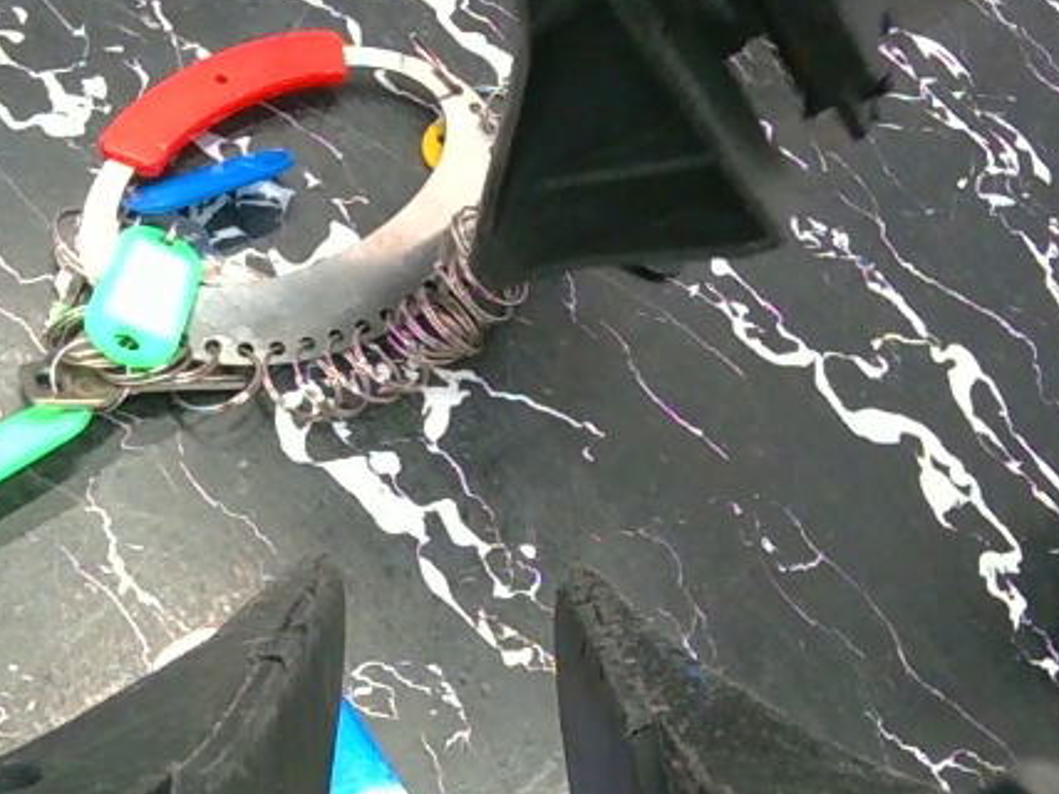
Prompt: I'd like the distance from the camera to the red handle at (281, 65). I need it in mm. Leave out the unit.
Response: 303

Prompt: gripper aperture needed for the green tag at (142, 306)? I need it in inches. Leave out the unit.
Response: 0.9

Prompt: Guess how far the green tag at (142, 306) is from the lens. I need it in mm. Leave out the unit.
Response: 252

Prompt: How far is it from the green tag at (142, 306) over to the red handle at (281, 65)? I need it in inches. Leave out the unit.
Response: 3.7

